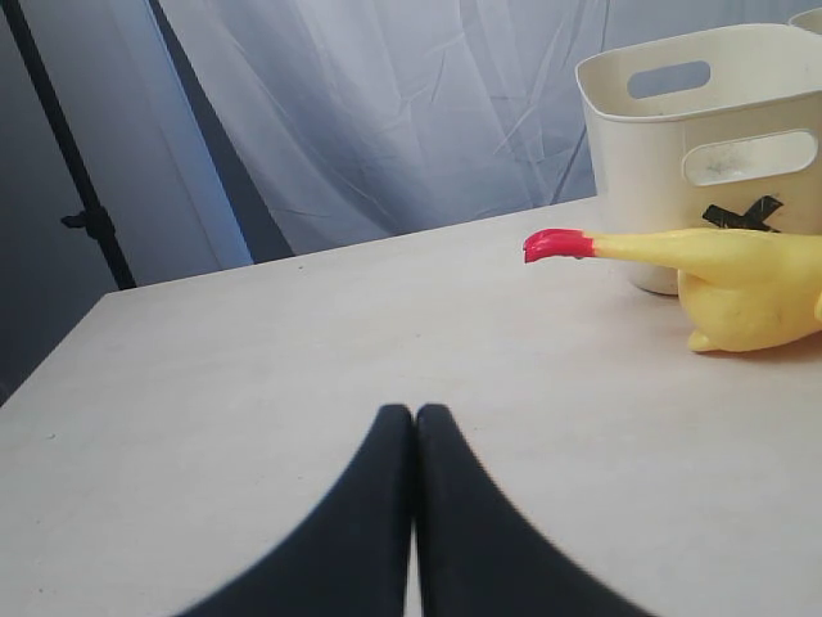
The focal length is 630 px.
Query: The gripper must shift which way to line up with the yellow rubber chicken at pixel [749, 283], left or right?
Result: right
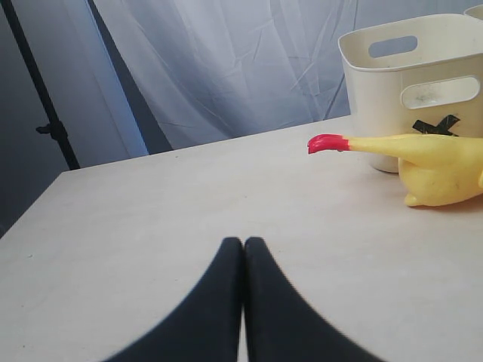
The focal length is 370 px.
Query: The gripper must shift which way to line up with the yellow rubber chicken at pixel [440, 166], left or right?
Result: right
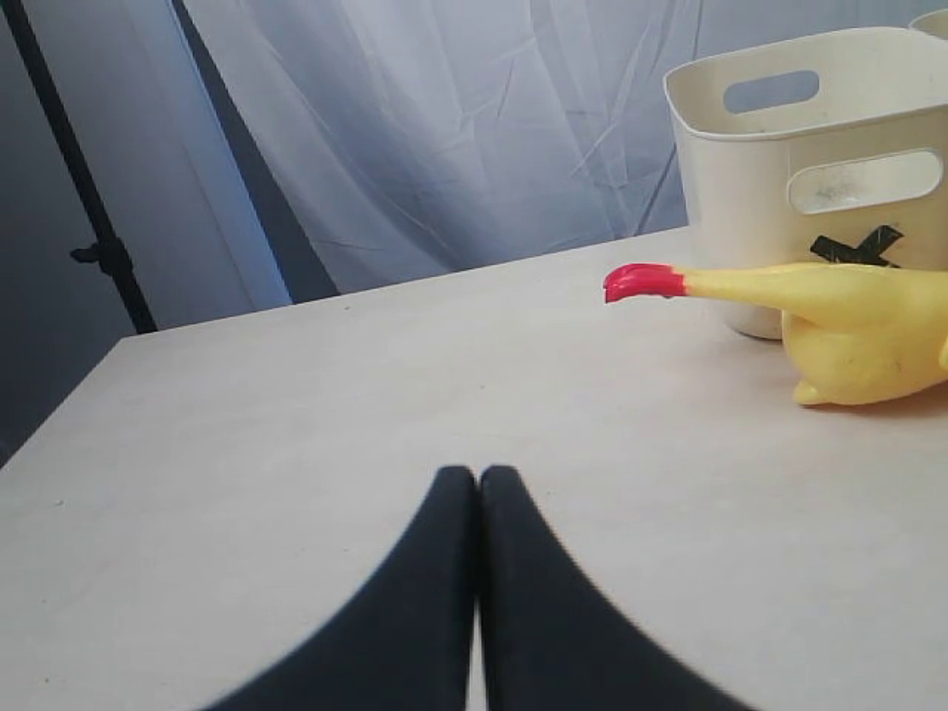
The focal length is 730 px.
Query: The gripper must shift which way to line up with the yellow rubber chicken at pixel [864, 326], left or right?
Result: right
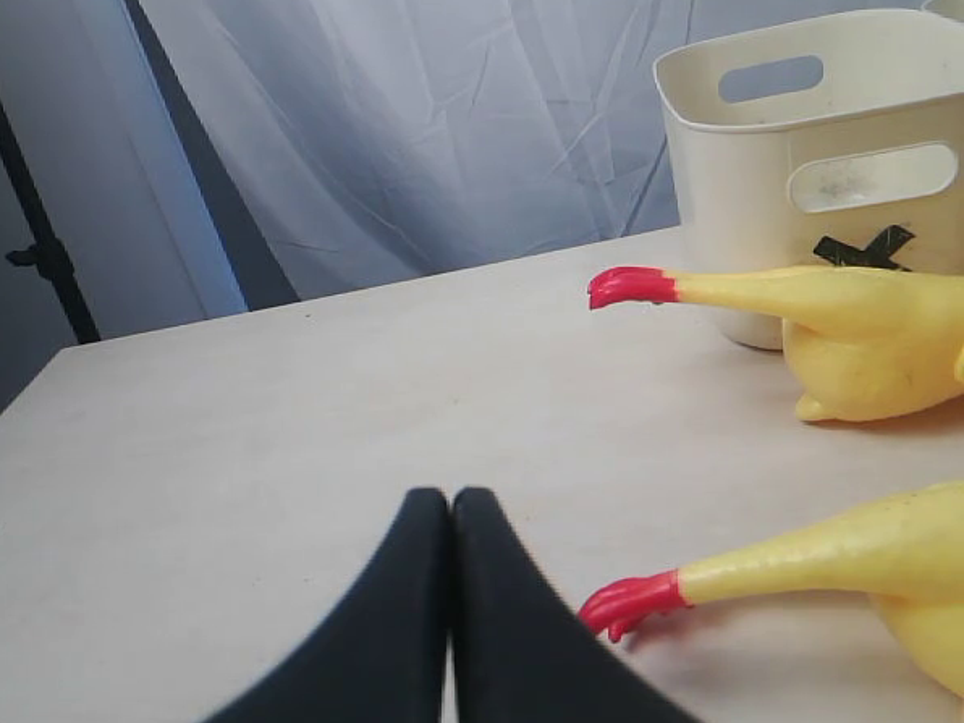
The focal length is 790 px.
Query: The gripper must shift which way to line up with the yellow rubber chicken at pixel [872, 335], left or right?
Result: right
